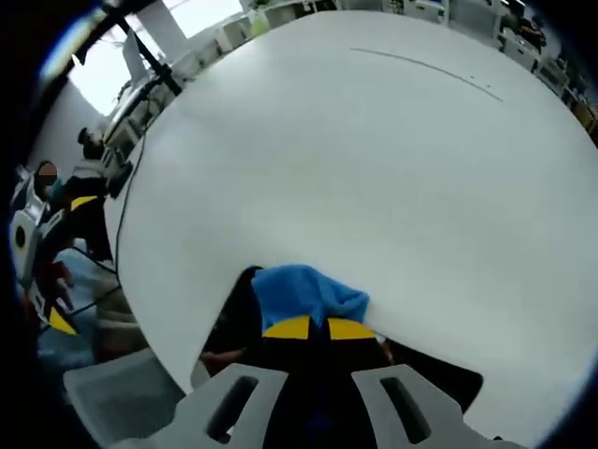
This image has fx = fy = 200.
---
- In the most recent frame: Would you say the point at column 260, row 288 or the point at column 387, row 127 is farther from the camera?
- the point at column 387, row 127
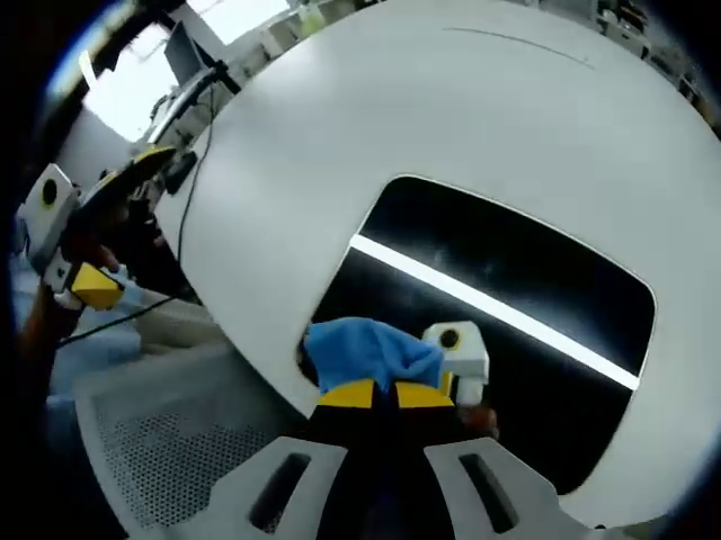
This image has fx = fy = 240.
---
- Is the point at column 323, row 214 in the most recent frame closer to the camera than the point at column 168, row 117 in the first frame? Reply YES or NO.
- YES
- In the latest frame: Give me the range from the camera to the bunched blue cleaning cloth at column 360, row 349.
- 4.6 in
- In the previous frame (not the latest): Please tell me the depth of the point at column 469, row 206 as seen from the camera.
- 5.2 in
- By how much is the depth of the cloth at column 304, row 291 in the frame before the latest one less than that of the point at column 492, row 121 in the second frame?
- 1.8 in
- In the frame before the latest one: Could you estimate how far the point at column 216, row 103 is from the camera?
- 11.2 in
